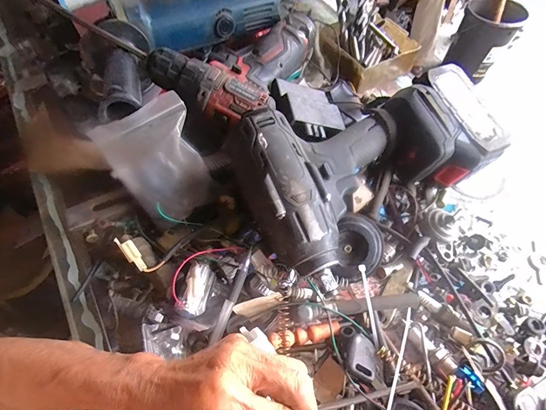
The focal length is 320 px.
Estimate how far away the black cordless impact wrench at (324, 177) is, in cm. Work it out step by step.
Edge pixels: (260, 235), (464, 72)
Real size across the view ≈ 25.5 cm
Apparent size = √((464 − 260)² + (235 − 72)²) = 261 px
Depth = focal length × real size ÷ apparent size = 320 × 25.5 ÷ 261 = 31.3 cm
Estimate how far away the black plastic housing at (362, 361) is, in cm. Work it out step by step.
Edge pixels: (361, 333), (361, 381)
Real size across the view ≈ 4.0 cm
Apparent size = 381 − 333 = 48 px
Depth = focal length × real size ÷ apparent size = 320 × 4.0 ÷ 48 = 26.7 cm
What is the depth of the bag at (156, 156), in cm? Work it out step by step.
Edge pixels: (132, 113), (185, 219)
Real size across the view ≈ 11.9 cm
Apparent size = √((185 − 132)² + (219 − 113)²) = 119 px
Depth = focal length × real size ÷ apparent size = 320 × 11.9 ÷ 119 = 32.0 cm
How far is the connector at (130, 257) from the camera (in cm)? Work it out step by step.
Edge pixels: (117, 237), (142, 272)
Real size across the view ≈ 4.0 cm
Apparent size = √((142 − 117)² + (272 − 237)²) = 43 px
Depth = focal length × real size ÷ apparent size = 320 × 4.0 ÷ 43 = 29.8 cm
